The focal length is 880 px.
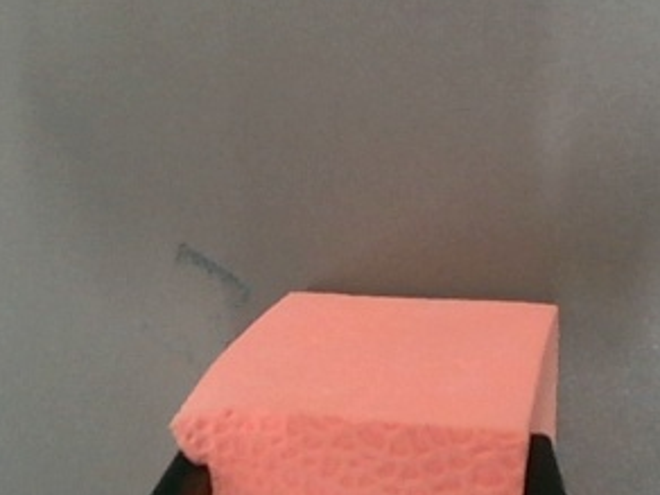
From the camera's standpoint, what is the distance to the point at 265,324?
17.7 centimetres

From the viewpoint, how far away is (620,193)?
0.585ft

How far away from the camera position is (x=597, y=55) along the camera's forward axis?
175 mm

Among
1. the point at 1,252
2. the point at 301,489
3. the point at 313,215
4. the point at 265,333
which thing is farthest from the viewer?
the point at 1,252

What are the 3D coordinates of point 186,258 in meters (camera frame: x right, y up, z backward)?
(-0.032, -0.002, -0.206)

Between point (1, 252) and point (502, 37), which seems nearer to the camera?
point (502, 37)

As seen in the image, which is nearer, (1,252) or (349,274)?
(349,274)

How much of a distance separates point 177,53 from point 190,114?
0.046ft

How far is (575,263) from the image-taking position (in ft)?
0.601

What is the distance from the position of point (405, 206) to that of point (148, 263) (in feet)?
0.204

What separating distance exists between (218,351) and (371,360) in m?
0.060

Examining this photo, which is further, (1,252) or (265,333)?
(1,252)

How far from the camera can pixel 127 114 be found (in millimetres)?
204

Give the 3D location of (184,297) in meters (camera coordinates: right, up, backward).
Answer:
(-0.033, -0.011, -0.208)

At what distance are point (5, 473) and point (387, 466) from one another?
129 millimetres

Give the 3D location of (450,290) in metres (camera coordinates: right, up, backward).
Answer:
(0.027, -0.009, -0.191)

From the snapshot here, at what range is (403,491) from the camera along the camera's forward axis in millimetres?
136

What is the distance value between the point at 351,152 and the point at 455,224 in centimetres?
2.8

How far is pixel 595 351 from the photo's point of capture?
0.185 m

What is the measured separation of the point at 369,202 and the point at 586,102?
2.02 inches

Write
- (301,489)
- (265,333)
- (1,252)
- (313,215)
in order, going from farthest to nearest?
(1,252) > (313,215) > (265,333) > (301,489)

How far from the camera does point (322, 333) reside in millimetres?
172

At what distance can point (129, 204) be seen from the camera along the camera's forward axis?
0.208 m
